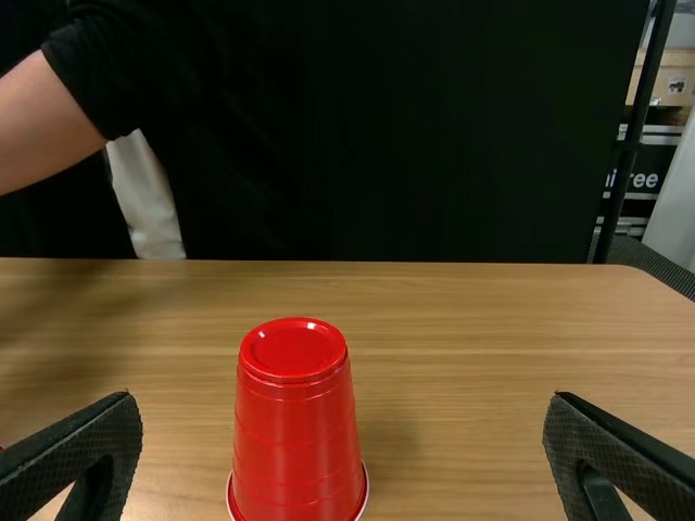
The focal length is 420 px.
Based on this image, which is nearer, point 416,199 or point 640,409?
point 640,409

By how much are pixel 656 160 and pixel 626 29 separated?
5.006 feet

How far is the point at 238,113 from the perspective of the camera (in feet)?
1.997

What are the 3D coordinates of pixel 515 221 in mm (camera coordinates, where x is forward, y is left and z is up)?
(844, -351, 81)

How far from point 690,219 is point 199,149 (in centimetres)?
216.4

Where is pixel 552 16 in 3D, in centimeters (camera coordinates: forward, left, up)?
(70.8, -36.0, 41.8)

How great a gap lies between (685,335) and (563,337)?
140mm

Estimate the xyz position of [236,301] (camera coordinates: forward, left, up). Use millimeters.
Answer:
(526, 130, -48)

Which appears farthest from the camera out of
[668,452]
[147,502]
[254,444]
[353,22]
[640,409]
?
[353,22]

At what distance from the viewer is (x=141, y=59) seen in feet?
1.371

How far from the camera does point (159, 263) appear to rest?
63.0cm

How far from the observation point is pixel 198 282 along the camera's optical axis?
1.880 ft

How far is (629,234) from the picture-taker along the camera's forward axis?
2.065 metres

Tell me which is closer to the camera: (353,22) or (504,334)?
(504,334)

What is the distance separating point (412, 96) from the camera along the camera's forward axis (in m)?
0.699

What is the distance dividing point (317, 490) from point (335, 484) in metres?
0.012

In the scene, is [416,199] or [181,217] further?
[416,199]

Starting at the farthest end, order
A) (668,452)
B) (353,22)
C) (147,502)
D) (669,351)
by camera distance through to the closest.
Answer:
1. (353,22)
2. (669,351)
3. (147,502)
4. (668,452)

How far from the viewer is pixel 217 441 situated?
0.323 metres

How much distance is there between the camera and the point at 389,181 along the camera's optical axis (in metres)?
0.745

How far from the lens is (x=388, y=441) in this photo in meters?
0.326

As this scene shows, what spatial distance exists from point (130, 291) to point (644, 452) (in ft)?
1.902

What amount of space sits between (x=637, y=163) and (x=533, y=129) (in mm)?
1569
